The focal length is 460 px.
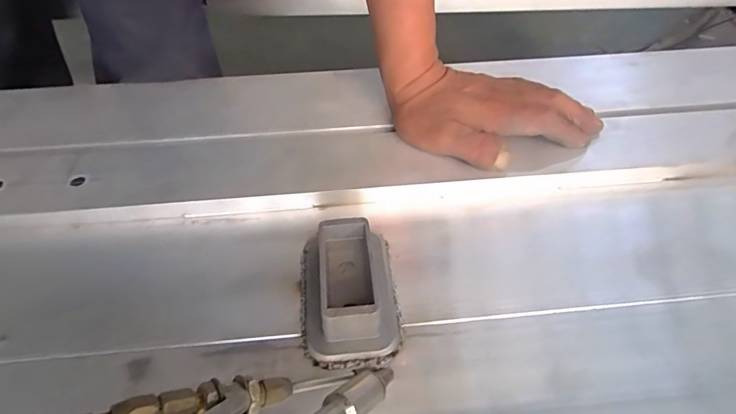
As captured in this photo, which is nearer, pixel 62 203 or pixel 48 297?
pixel 48 297

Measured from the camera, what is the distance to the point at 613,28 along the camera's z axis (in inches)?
52.21

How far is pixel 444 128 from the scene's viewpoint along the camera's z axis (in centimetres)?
35.6

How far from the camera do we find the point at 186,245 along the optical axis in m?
0.345

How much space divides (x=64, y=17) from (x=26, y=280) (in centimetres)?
50.0

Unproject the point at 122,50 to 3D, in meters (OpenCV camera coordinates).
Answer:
(-0.233, -0.148, 0.430)

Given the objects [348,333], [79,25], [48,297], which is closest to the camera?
[348,333]

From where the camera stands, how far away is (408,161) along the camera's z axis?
1.233 feet

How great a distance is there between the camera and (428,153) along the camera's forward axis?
37.5 centimetres

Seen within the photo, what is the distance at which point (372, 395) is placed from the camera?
22.8 cm

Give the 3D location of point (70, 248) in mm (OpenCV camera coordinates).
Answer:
(-222, 31, 339)

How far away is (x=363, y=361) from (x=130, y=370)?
0.137m

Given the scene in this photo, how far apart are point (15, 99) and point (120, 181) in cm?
18.3

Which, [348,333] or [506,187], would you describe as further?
[506,187]

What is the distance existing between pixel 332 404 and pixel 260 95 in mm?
331

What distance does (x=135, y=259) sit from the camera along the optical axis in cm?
33.7

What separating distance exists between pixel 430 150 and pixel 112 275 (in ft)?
0.847

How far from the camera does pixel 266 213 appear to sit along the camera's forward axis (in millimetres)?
356

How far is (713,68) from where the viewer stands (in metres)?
0.480

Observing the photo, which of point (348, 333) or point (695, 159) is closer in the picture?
point (348, 333)

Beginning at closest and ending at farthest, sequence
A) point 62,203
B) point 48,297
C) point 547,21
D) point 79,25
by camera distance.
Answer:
1. point 48,297
2. point 62,203
3. point 79,25
4. point 547,21

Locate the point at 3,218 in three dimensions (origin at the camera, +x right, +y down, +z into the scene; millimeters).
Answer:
(-274, 8, 342)

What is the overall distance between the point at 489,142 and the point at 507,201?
5.9 cm
